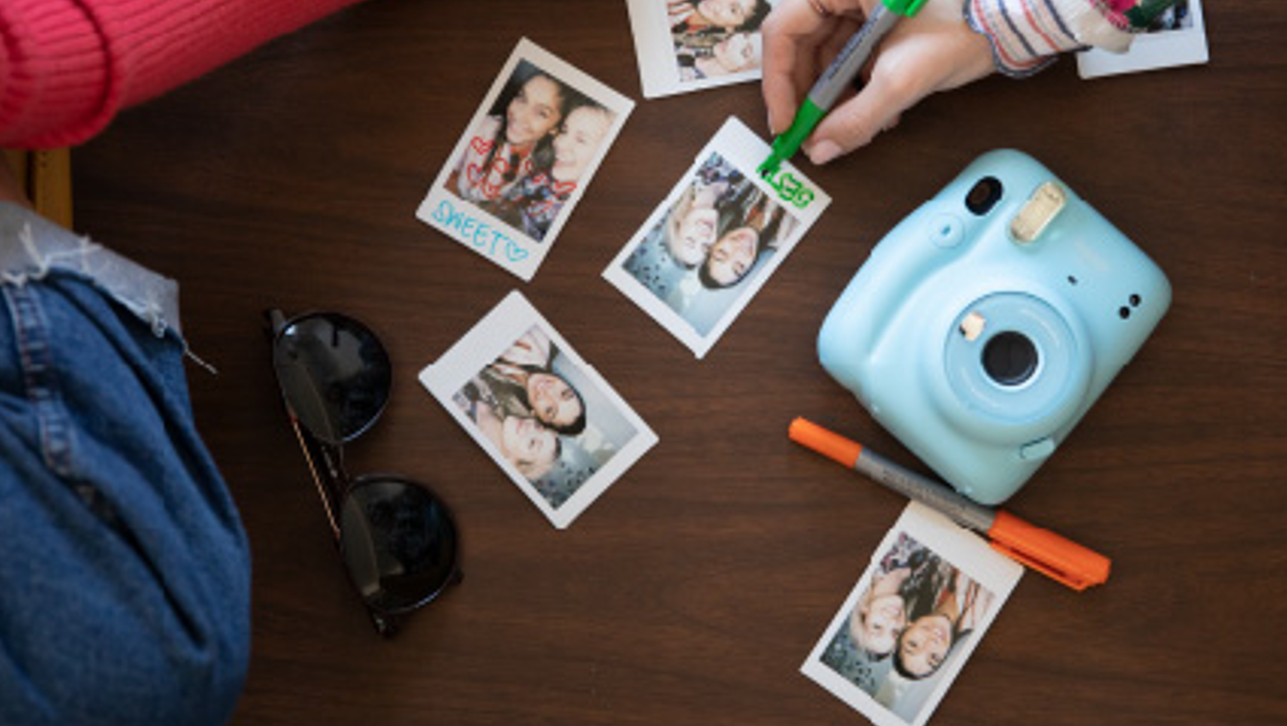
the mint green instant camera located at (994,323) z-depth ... 766 mm
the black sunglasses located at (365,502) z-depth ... 774 mm
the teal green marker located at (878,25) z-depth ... 778 mm
